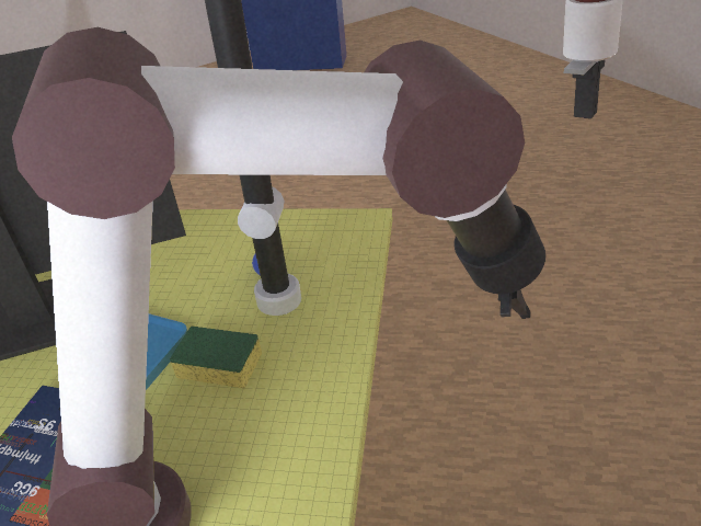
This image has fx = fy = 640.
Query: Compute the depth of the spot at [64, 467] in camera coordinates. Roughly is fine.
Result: approx. 24 in
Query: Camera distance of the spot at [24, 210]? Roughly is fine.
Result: approx. 36 in
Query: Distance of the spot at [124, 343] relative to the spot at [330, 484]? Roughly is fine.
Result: approx. 13 in
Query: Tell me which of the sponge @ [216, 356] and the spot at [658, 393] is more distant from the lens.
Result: the spot at [658, 393]
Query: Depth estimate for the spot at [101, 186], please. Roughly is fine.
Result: approx. 16 in
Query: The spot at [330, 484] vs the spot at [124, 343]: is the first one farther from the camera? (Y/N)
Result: Y
